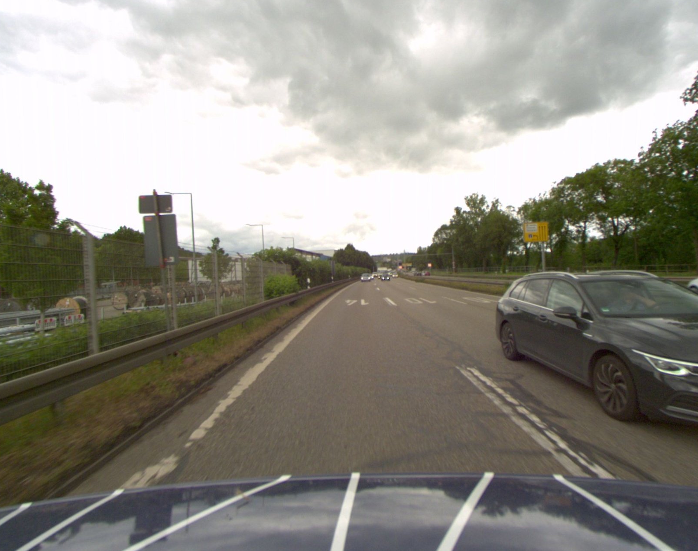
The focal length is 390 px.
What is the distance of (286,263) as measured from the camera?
22.9 metres

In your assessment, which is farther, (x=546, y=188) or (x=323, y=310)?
(x=546, y=188)

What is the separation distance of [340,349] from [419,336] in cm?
219

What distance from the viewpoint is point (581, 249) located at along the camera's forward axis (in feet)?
179

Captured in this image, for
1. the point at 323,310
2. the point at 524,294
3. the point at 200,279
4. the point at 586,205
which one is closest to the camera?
the point at 524,294

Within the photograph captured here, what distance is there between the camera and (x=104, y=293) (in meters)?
6.04

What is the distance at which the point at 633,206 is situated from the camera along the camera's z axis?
127 ft

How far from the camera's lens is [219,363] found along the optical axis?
6.82m

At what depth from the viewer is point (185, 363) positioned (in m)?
6.53

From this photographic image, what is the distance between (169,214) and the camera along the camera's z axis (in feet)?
22.9

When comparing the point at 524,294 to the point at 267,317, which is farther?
the point at 267,317

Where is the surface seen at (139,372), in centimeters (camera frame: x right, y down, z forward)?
(-252, 118, 481)

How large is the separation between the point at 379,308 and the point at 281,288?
4414 millimetres

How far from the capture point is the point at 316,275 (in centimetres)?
3067

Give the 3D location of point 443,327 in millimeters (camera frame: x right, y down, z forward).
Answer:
(2685, 1500, 11160)

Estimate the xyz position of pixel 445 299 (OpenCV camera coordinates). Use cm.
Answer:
(524, 134, 2129)

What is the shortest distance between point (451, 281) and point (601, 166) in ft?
76.3

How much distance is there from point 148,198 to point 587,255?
196 feet

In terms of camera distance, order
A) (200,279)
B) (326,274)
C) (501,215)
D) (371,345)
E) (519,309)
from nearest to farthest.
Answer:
(519,309) → (371,345) → (200,279) → (326,274) → (501,215)

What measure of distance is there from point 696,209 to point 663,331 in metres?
32.3

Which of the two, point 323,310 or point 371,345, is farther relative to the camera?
point 323,310

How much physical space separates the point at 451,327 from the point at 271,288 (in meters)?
7.89

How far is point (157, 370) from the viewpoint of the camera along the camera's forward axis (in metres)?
5.24
